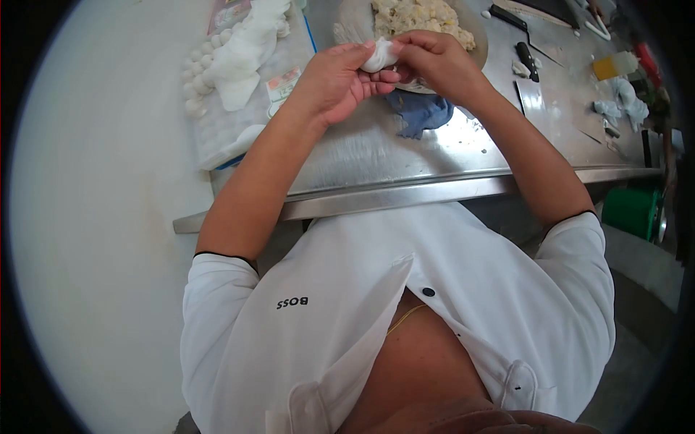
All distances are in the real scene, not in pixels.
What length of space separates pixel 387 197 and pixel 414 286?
138mm

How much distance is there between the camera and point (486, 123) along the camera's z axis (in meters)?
0.224

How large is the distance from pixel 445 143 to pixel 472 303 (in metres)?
0.349

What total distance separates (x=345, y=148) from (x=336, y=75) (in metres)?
0.240

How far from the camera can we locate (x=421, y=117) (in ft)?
1.311

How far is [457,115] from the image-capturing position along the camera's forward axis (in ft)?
1.326

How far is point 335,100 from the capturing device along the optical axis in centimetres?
21.8

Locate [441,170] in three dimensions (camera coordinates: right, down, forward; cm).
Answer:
(18.4, -7.9, 42.2)

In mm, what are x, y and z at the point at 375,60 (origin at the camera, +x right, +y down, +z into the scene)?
(29, -178, 221)

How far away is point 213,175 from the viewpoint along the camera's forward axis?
18.70 inches

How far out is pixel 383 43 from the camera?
211mm

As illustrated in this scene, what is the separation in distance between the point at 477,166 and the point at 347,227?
0.325 metres

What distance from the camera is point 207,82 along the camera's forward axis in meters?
0.327

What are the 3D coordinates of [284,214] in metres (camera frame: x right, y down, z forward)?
(-0.100, 0.007, 0.325)

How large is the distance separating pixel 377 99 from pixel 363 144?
100 millimetres

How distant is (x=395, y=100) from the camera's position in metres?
0.403

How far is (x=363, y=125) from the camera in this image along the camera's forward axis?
0.424 m
